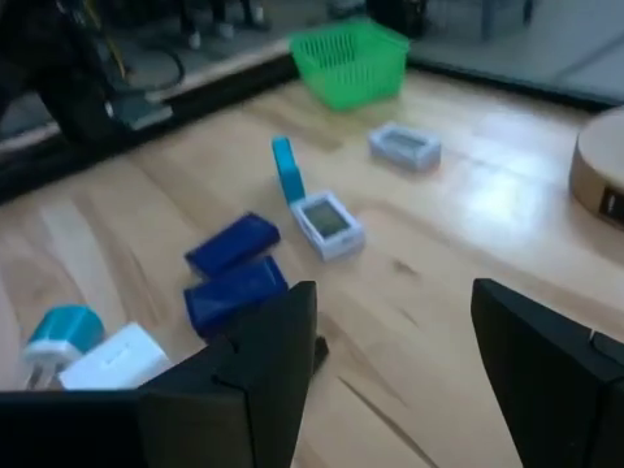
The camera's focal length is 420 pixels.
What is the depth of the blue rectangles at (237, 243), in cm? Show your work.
Physical size ≈ 6.3 cm
Edges: (196, 272), (270, 222)
Size in the image = √((270 − 196)² + (272 − 222)²) = 89 px
Depth = focal length × physical size / size in the image = 420 × 6.3 / 89 = 29.7 cm
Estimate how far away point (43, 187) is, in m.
0.439
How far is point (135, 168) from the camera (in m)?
0.448
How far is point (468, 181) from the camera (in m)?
0.356
